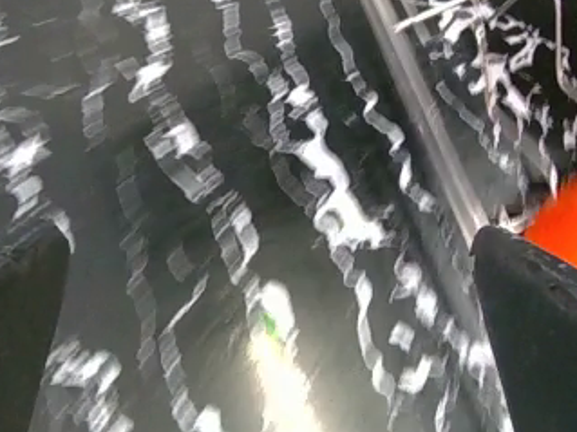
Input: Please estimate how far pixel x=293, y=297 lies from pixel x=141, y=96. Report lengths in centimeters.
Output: 13.2 centimetres
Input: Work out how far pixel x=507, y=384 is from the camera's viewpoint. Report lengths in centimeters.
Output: 13.4 centimetres
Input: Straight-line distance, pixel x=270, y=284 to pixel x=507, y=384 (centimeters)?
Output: 23.9 centimetres
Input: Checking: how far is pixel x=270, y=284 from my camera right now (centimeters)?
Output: 36.8 centimetres
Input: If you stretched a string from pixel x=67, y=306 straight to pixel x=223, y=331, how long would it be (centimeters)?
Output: 8.5 centimetres
